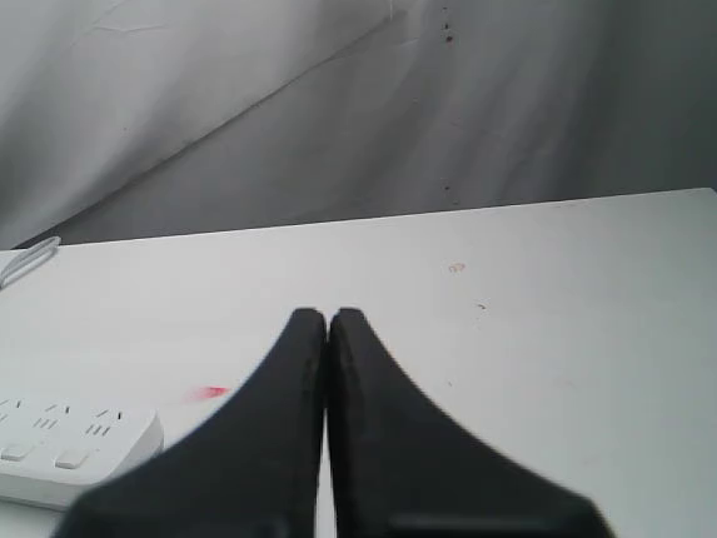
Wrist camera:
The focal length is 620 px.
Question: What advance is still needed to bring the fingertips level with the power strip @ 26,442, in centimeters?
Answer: 22.0 centimeters

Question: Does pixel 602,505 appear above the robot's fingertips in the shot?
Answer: no

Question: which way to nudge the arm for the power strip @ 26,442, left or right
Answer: left

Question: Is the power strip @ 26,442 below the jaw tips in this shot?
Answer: yes

